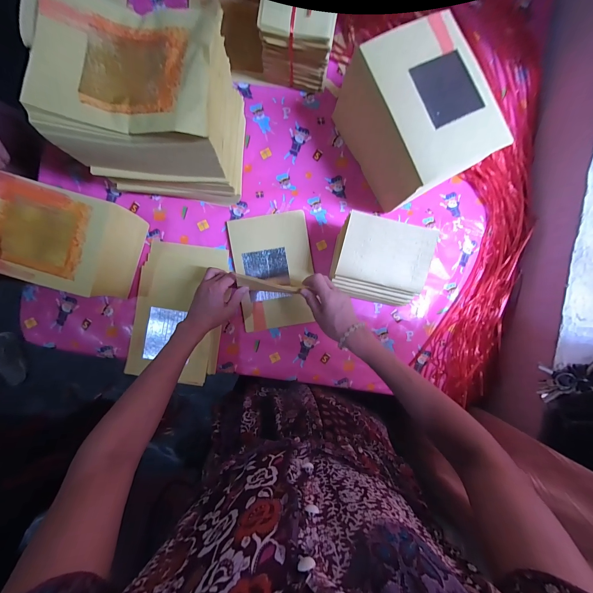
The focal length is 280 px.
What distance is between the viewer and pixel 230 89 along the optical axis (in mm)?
467

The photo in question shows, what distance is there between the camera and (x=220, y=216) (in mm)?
593

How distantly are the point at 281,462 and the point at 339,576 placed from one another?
11.6cm

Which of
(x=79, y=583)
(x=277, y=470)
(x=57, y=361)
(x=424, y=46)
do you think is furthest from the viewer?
(x=57, y=361)

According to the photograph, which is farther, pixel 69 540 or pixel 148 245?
pixel 148 245

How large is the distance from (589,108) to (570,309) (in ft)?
1.20

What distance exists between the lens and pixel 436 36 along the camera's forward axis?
436 millimetres

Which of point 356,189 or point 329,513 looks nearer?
point 329,513

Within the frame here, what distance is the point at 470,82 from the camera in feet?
1.46

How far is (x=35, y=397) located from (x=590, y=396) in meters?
2.16

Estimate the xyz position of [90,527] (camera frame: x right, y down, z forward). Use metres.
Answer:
(-0.176, 0.198, 0.240)

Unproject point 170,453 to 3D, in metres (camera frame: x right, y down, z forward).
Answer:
(-0.619, 0.770, 1.382)

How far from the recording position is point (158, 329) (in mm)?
591

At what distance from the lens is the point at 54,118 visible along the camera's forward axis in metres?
0.38

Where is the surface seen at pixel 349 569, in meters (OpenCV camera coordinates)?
(0.038, 0.199, 0.202)

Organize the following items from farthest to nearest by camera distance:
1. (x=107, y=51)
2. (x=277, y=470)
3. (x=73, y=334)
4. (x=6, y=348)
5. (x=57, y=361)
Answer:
(x=57, y=361) > (x=6, y=348) > (x=73, y=334) > (x=107, y=51) > (x=277, y=470)

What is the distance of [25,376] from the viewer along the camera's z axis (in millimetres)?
1395

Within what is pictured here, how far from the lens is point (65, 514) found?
9.96 inches

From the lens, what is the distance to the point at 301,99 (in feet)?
1.96

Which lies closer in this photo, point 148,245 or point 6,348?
point 148,245

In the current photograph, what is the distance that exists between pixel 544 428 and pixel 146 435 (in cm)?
63.8

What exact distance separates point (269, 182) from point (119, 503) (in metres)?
0.56

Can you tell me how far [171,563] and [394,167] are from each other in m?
0.57
